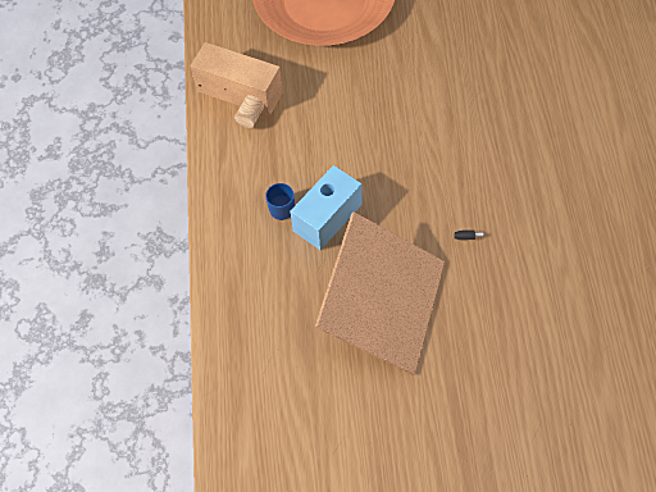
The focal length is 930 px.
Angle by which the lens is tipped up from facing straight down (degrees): 28
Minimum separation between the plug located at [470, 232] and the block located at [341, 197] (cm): 12.5
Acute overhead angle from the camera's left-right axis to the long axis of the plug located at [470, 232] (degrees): 2
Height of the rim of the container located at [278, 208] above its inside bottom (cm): 2.8
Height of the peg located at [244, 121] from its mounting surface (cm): 3.3
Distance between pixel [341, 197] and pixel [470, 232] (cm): 16.8
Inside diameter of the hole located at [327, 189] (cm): 1.8
